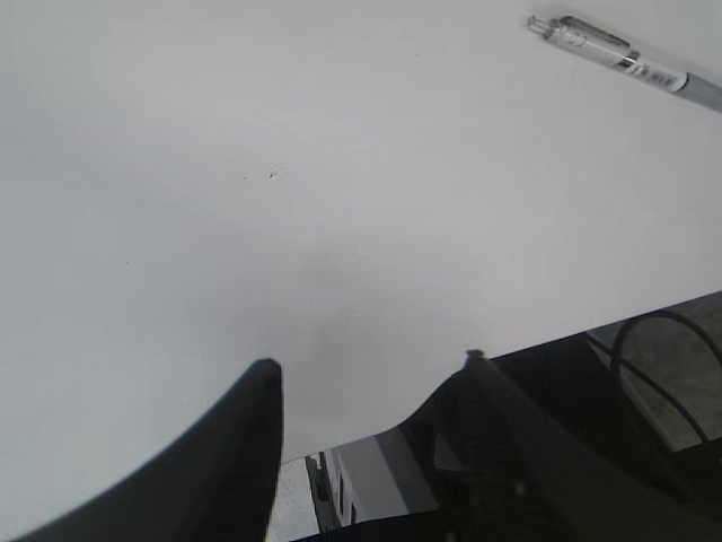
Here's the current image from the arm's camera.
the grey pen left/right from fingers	Right by 10.3 centimetres.
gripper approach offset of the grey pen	21.1 centimetres.
